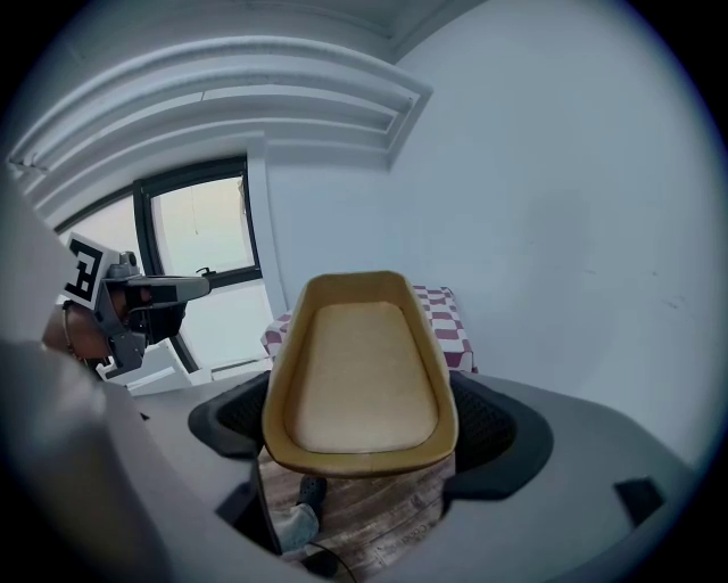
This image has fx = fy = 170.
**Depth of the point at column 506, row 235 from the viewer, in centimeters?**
64.7 centimeters

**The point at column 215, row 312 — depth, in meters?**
1.122 meters

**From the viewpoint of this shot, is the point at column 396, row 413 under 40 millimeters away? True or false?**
false

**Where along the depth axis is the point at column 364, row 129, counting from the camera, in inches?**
41.9 inches

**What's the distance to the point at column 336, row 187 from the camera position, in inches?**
43.5 inches

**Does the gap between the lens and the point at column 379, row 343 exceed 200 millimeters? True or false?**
false

